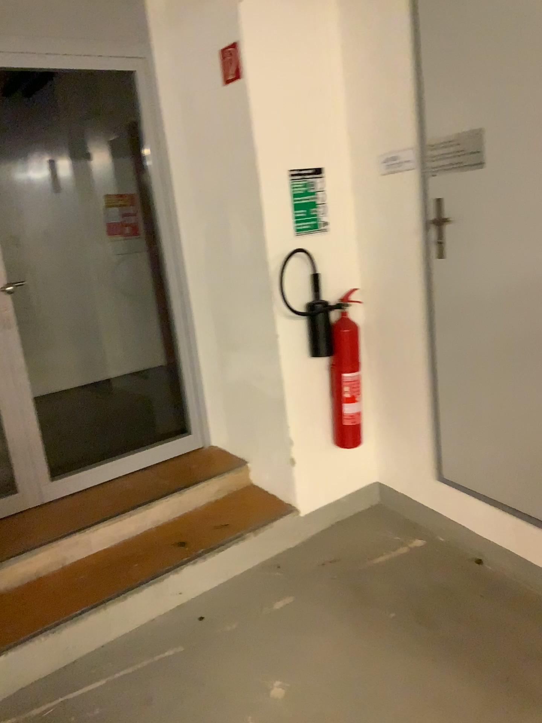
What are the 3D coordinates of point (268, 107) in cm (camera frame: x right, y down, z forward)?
(-1, -103, 250)

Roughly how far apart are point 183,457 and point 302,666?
4.70 ft

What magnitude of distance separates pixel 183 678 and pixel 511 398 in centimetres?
152

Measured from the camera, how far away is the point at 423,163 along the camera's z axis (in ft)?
7.69

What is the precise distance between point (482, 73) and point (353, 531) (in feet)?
6.55

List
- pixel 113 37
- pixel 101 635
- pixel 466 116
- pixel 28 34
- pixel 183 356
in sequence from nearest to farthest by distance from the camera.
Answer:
pixel 466 116
pixel 101 635
pixel 28 34
pixel 113 37
pixel 183 356

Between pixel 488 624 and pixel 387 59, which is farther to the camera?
pixel 387 59

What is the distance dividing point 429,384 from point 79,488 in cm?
176

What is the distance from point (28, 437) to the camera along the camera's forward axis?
9.32 ft

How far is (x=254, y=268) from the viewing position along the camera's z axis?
268 centimetres

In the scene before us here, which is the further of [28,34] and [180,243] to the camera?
[180,243]

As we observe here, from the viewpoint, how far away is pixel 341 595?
2.40 m

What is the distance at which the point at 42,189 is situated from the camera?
4.86 m

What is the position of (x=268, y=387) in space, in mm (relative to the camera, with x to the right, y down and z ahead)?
(-7, 155, 2797)

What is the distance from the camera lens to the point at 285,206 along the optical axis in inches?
103

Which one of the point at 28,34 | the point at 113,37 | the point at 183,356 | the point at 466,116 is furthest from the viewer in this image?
the point at 183,356

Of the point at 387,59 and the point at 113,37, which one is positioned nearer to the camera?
the point at 387,59

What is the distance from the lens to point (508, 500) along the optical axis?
231cm

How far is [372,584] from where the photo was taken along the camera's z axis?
2.45 m

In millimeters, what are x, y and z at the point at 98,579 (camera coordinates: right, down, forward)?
(-690, 910, 2424)

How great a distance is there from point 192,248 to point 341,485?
4.69 feet

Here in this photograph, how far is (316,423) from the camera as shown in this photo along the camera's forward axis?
112 inches

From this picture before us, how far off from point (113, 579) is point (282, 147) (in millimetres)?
1922
